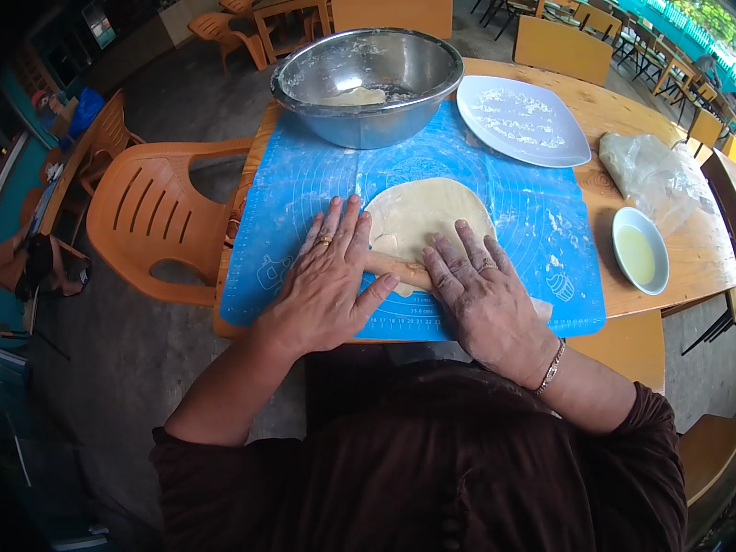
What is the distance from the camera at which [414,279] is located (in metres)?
0.29

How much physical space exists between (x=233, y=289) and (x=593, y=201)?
528mm

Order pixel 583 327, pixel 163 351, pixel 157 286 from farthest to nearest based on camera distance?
pixel 163 351 → pixel 157 286 → pixel 583 327

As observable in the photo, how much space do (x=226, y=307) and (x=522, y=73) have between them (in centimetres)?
71.5

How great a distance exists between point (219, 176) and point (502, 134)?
1329 millimetres

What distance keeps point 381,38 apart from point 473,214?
35.7 centimetres

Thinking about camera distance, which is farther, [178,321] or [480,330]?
[178,321]

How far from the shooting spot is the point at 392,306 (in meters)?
0.31

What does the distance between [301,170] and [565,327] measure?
40.9 centimetres

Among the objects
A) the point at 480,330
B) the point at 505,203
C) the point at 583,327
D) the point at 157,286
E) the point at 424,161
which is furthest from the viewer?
the point at 157,286

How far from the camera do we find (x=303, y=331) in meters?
0.25

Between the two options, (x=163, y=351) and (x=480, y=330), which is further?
(x=163, y=351)

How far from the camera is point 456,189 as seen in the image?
345 millimetres

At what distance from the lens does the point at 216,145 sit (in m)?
0.78

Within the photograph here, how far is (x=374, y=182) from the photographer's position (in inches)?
14.25

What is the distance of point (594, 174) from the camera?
0.33 metres

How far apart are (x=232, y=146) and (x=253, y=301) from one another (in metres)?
0.71

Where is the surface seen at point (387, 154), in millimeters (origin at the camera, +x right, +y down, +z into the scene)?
(26, -172, 375)

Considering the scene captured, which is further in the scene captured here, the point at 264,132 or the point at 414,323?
the point at 264,132

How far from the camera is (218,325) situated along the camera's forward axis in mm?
317

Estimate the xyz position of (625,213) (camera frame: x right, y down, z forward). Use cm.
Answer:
(35.5, -8.6, 26.3)

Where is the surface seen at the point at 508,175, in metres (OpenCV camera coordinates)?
(0.196, -0.142, 0.346)

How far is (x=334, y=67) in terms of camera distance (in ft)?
1.30
